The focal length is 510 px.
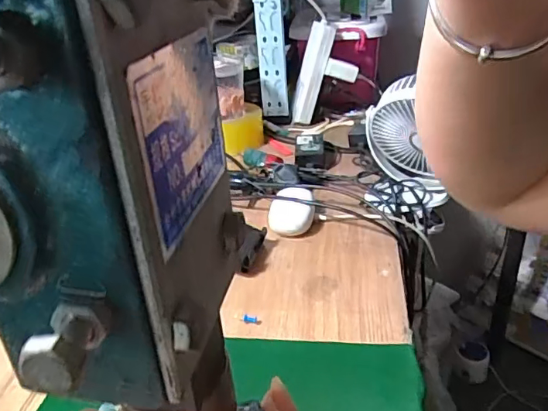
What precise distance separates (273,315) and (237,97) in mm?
478

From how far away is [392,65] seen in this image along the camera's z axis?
3.531 feet

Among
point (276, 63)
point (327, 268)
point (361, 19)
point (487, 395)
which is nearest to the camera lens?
point (327, 268)

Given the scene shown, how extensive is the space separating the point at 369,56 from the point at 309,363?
75.7cm

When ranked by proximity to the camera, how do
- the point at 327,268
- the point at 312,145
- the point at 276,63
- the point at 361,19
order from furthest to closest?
1. the point at 361,19
2. the point at 276,63
3. the point at 312,145
4. the point at 327,268

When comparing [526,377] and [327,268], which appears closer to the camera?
[327,268]

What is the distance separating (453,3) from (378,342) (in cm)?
35.2

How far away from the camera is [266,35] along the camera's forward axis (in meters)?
0.940

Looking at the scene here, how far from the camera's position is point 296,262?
1.923 feet

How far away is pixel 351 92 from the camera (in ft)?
3.314

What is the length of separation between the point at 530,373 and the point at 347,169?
3.096 ft

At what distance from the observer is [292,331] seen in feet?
1.598

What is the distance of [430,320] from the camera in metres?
1.008

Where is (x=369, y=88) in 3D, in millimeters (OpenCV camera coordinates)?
(189, -231, 1008)

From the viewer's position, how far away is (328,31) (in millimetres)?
912

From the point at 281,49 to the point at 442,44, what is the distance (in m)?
0.794

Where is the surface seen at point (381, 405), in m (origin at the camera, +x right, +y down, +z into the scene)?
(0.085, 0.159, 0.406)

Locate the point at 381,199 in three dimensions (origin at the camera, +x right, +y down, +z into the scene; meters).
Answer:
(0.144, -0.008, 0.679)

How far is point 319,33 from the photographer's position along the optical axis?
38.25 inches

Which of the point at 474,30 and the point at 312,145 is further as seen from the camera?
the point at 312,145

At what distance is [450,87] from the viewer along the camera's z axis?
0.217 meters

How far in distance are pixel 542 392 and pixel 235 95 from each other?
3.666 feet

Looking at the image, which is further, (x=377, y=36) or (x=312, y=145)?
(x=377, y=36)
